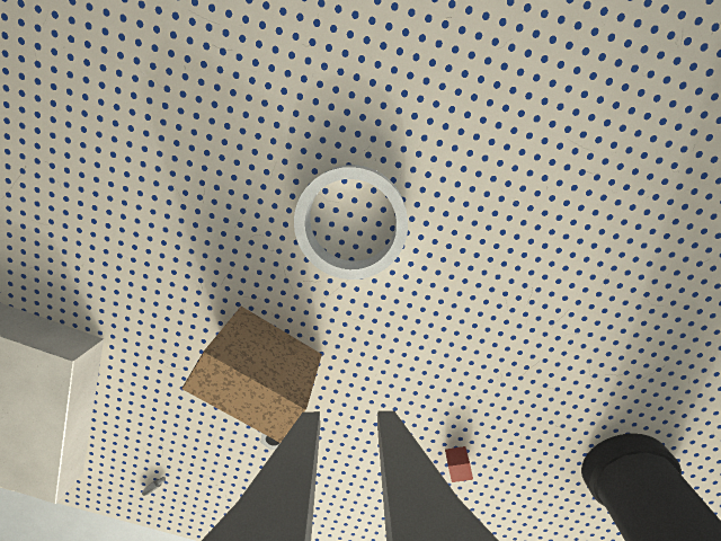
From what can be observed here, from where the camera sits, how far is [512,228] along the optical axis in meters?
0.327

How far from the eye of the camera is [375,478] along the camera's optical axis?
0.434 m

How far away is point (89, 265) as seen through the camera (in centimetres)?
36.3

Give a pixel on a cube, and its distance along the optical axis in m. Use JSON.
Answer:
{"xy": [459, 464], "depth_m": 0.391}

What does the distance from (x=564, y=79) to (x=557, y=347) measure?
0.235 m

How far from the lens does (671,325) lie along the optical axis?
1.145 feet

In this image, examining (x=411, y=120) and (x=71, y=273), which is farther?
(x=71, y=273)

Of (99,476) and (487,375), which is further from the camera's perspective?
(99,476)

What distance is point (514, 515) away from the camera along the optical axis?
1.447 ft

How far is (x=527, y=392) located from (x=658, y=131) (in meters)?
0.257

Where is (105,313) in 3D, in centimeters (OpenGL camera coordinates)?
(-25.7, -4.4, -38.1)

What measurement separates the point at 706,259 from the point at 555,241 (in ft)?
0.428

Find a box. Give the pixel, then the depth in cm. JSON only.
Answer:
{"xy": [256, 374], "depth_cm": 30.3}

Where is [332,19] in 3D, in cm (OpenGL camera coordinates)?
(-2.1, 18.7, -28.2)

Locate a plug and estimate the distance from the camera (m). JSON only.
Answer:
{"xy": [153, 486], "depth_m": 0.447}

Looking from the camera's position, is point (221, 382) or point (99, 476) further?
point (99, 476)

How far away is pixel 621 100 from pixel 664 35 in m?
0.048

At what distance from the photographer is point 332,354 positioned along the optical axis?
0.381 metres

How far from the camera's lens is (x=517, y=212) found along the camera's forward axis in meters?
0.322

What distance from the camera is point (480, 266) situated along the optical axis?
0.341m
